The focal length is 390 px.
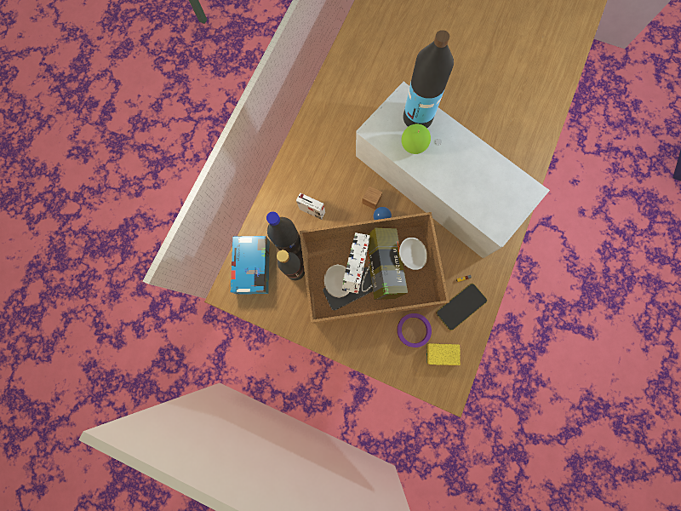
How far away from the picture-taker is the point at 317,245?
1.211 m

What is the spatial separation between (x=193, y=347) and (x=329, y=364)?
636mm

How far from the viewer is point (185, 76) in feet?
6.818

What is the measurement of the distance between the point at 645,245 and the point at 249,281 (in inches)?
72.55

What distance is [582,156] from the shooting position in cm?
192.1

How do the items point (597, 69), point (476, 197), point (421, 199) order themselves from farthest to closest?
point (597, 69) > point (421, 199) > point (476, 197)

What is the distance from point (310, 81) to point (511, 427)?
5.691 feet

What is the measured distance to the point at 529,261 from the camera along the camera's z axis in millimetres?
1822

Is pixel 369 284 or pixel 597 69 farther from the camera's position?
pixel 597 69

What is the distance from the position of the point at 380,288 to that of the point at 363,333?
172 millimetres

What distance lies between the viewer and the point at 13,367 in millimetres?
1789

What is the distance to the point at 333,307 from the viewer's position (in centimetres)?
116.2

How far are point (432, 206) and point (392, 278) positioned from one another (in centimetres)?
26.1

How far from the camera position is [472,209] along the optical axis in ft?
3.502

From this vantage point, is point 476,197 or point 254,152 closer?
point 476,197

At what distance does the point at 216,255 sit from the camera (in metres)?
1.462

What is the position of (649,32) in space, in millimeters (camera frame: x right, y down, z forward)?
(1645, -1183, 2052)

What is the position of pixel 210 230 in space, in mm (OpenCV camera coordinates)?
(-448, -87, 1331)

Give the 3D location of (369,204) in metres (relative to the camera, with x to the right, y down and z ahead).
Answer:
(0.092, -0.159, 1.214)

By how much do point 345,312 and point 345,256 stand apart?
17.3 cm

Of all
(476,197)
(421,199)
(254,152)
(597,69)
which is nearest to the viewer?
(476,197)

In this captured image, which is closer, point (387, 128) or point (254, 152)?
point (387, 128)

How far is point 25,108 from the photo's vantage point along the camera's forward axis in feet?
6.777
